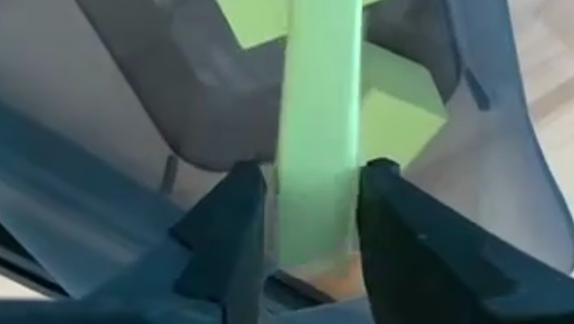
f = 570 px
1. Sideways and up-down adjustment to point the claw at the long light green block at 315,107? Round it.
0 centimetres to the right, 2 centimetres up.
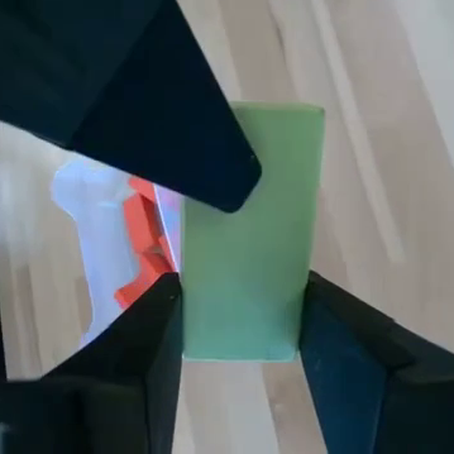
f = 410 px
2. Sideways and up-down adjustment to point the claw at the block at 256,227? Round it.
0 centimetres to the right, 2 centimetres up.
